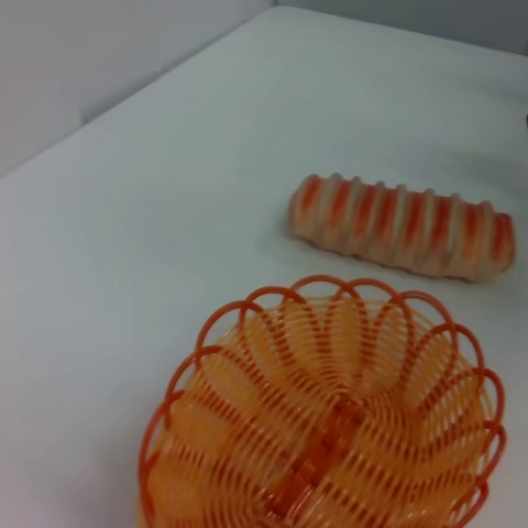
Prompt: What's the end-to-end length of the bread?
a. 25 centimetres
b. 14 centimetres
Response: b

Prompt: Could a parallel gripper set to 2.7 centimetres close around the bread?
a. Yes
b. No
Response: b

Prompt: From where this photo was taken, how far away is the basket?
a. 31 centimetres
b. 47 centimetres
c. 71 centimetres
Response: a

